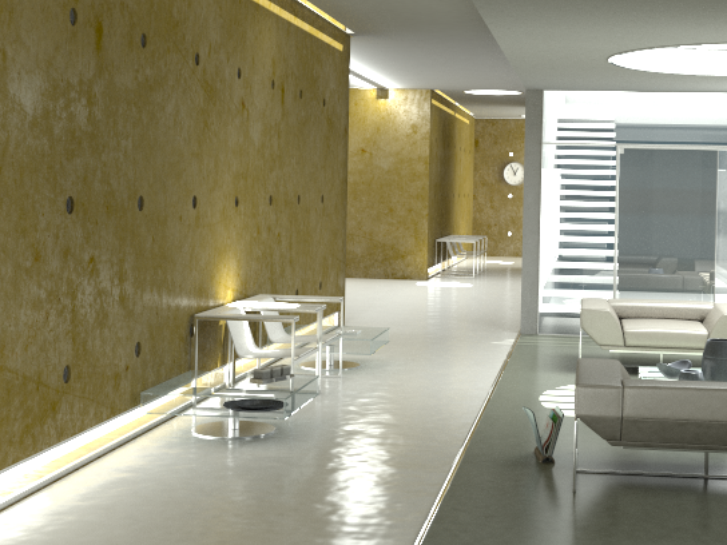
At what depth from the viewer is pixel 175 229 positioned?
8.06 metres

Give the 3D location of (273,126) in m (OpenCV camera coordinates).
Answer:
(-0.78, -1.27, 10.35)

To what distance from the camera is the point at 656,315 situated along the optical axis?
1079 centimetres

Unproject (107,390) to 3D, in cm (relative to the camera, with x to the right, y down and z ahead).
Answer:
(-147, 68, 706)

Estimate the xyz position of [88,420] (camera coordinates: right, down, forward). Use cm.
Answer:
(-152, 81, 682)

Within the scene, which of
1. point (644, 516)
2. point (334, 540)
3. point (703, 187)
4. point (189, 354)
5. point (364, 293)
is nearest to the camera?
point (334, 540)

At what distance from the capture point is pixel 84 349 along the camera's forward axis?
6723mm

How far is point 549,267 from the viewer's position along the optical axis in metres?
12.9

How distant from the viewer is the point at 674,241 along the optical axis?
12.6 m

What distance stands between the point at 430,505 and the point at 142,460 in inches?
73.5

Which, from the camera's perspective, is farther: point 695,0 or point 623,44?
point 623,44

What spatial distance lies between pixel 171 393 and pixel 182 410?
154mm

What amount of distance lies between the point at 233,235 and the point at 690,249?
5.60m

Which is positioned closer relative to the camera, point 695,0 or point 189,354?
point 695,0

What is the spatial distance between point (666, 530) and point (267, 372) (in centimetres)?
310

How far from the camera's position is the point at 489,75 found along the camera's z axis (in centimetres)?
1753

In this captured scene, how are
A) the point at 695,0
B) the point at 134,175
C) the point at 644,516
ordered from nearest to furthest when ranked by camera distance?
the point at 644,516, the point at 695,0, the point at 134,175

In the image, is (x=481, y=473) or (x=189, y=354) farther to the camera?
(x=189, y=354)

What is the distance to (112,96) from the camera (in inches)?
273

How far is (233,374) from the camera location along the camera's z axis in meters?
8.14

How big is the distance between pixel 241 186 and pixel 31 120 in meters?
3.58

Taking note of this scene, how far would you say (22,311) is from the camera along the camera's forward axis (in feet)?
19.6

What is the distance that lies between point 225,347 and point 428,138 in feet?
38.0
